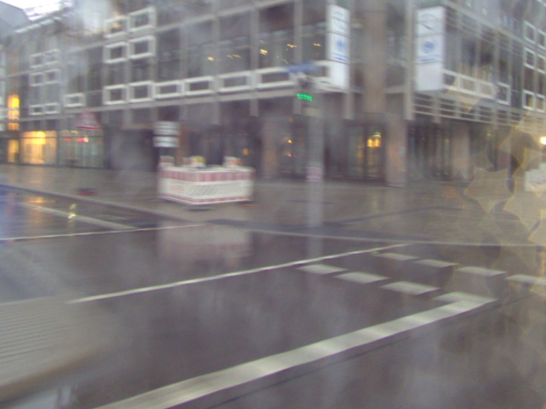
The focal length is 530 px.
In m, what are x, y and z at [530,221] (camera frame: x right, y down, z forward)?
(6.31, 0.38, 13.89)

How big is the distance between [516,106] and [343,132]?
985 centimetres

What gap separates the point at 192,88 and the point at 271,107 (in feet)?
18.9

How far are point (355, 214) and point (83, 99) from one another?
2543 centimetres

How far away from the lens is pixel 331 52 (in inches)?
789

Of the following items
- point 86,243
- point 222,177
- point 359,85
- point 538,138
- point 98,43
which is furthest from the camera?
point 538,138

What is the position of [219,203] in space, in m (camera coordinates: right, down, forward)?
(-1.55, -0.03, 15.28)

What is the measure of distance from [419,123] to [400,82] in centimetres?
969

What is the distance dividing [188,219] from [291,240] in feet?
18.7

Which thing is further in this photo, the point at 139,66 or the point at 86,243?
the point at 139,66

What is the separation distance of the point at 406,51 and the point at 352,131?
11.3 m

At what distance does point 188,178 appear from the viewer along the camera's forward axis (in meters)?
15.0

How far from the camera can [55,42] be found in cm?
4284

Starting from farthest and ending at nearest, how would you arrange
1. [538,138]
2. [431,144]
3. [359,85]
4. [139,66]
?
[538,138], [431,144], [139,66], [359,85]

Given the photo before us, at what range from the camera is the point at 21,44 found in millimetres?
44999

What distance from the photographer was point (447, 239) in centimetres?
1089

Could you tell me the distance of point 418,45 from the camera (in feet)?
68.9

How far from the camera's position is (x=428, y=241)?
1057 centimetres

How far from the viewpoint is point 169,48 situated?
2954 centimetres

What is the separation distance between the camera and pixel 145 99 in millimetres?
29470

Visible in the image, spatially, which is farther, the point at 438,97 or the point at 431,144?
the point at 431,144

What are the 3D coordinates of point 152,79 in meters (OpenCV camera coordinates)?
(-6.71, -6.72, 28.97)

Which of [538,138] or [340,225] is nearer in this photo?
[340,225]
